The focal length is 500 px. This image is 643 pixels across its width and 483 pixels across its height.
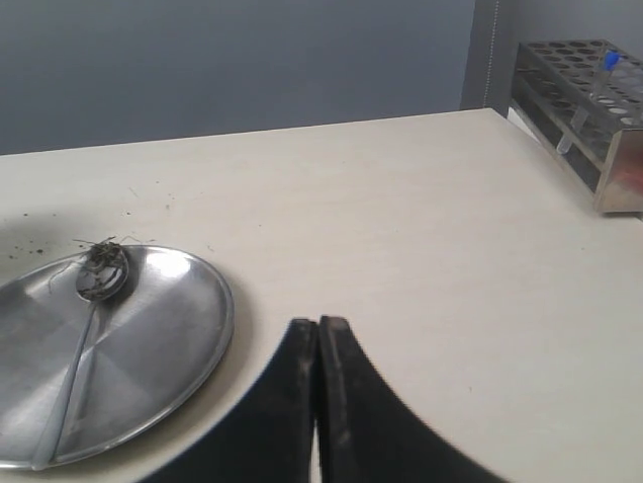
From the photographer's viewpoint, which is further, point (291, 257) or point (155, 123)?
point (155, 123)

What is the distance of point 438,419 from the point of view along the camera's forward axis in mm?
315

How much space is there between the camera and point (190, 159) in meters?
0.612

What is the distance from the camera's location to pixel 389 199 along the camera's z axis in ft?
1.718

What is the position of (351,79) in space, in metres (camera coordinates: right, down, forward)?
(0.060, -0.326, 0.991)

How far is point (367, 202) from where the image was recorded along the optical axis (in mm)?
521

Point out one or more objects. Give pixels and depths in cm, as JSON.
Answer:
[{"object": "round steel plate", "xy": [160, 342], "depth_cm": 36.6}]

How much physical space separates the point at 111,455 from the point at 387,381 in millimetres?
175

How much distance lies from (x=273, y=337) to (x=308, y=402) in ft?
0.968

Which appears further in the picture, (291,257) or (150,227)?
(150,227)

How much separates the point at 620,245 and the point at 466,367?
21.3cm

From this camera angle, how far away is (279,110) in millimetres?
999

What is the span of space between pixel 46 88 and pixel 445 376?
2.880 ft

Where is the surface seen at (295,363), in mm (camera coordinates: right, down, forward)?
(-5, 22, 93)

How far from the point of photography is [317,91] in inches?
39.10

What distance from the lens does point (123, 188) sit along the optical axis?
558 millimetres

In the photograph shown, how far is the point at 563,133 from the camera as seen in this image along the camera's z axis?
0.540 metres

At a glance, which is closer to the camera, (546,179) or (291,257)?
(291,257)
